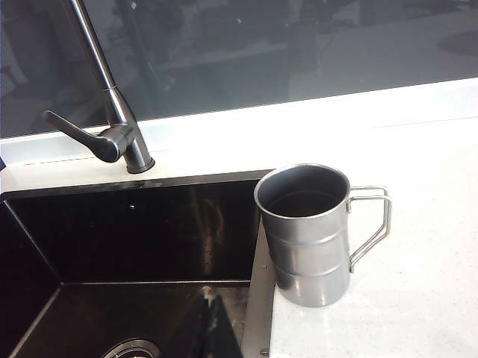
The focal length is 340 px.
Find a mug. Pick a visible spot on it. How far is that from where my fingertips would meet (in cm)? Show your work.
Where the fingertips would meet: pixel (211, 310), depth ≈ 9.6 cm
Mug: pixel (304, 201), depth ≈ 31.1 cm
Ahead = object depth - fingertip depth = 31.1 - 9.6 = 21.5 cm
Right of the fingertips ≈ 6.5 cm
Down from the fingertips ≈ -1.6 cm
Distance = √(ahead² + right² + down²) = √(21.5² + 6.5² + (-1.6)²) = 22.5 cm
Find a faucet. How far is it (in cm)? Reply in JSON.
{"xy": [122, 139], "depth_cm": 51.3}
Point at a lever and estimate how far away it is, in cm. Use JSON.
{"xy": [108, 145], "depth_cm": 49.0}
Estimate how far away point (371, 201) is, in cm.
40.2
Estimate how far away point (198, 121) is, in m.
0.59
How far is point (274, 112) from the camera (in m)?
0.56
